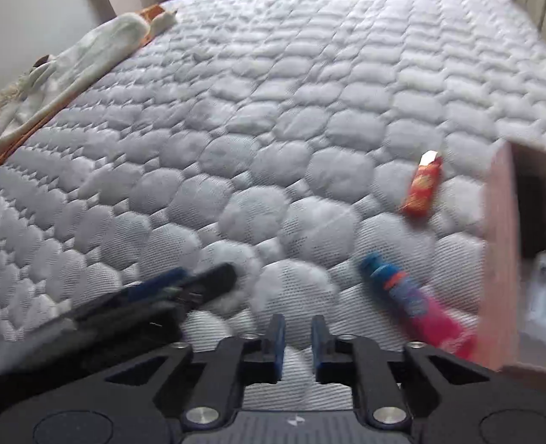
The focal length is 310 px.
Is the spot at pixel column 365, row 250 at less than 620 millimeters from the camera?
Yes
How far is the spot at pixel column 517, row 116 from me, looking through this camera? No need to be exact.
32 centimeters
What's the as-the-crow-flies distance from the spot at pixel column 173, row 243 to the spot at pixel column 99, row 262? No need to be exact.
10 centimeters
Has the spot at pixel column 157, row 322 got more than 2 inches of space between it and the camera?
Yes
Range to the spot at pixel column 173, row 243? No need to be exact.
32 centimeters
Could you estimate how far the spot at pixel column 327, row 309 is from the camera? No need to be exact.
24 centimeters
